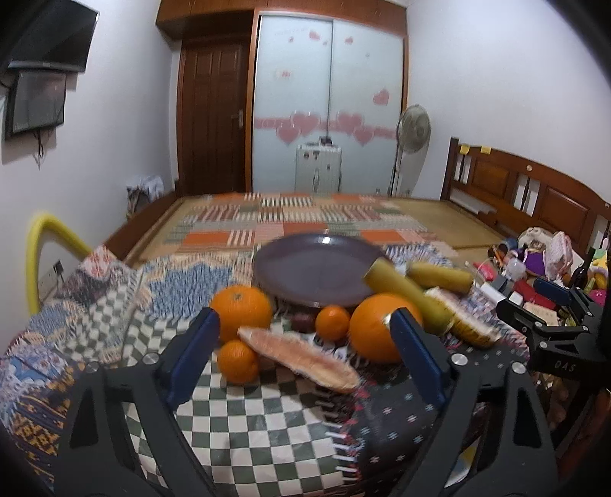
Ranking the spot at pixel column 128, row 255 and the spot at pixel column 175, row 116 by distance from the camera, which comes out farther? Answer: the spot at pixel column 175, row 116
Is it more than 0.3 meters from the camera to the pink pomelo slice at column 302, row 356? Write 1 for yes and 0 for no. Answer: 0
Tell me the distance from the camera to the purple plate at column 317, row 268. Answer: 0.33 meters
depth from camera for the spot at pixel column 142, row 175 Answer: 1.69 meters
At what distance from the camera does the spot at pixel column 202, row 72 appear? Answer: 1.95 meters
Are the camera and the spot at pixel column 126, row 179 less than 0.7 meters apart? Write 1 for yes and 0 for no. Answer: 0
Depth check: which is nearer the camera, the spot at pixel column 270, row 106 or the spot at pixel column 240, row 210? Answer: the spot at pixel column 240, row 210
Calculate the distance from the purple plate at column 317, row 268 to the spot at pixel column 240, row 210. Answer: 0.87 meters
